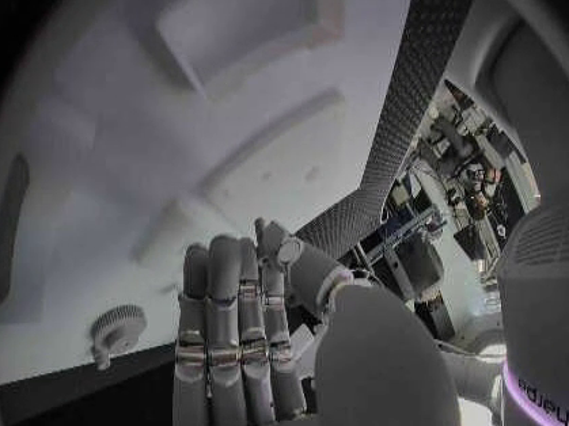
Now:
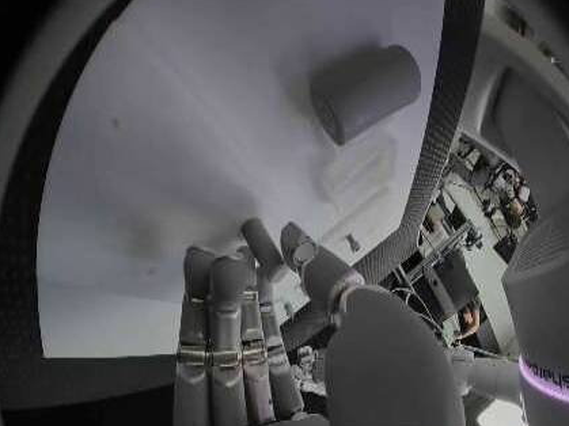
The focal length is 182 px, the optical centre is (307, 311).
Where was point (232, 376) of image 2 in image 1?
moved
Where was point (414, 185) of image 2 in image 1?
[385, 124]
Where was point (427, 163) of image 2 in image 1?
[406, 92]
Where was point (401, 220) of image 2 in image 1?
[362, 179]
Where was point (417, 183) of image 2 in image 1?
[389, 123]
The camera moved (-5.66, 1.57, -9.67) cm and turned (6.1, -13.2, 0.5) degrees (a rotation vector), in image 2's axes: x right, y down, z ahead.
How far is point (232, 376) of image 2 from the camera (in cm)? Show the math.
In image 1: it moved, so can't triangulate
Depth ≈ 8.2 cm
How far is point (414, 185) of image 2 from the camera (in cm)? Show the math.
In image 1: (385, 124)
Lens distortion: too large to triangulate
Depth ≈ 23.5 cm
